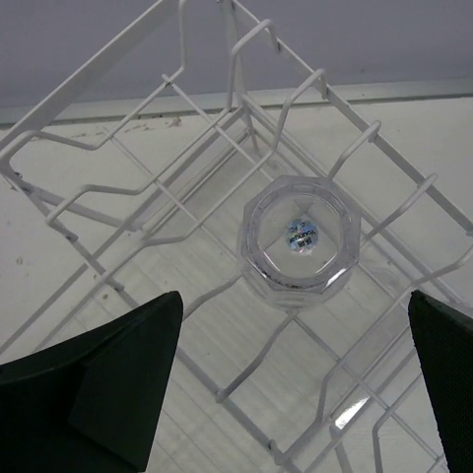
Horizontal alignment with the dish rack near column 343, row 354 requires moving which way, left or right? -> right
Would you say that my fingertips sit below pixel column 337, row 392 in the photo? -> no
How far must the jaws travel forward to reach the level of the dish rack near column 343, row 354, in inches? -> 3.8
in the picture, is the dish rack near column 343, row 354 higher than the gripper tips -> no
